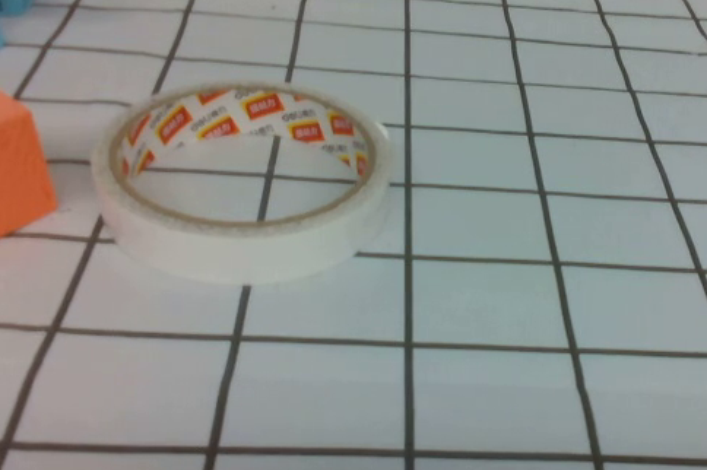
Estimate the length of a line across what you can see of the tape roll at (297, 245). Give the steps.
Real span ≈ 9.0 cm
Edge pixels: (95, 182), (387, 182)
Span in the image = 387 - 95 = 292 px
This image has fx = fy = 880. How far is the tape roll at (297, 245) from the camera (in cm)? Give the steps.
Distance from the camera = focal length * real span / span in the image = 880 * 9.0 / 292 = 27.1 cm
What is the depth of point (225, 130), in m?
0.329
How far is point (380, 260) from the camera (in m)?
0.286
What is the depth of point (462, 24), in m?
0.427
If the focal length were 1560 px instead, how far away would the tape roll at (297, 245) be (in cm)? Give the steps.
Distance from the camera = focal length * real span / span in the image = 1560 * 9.0 / 292 = 48.1 cm
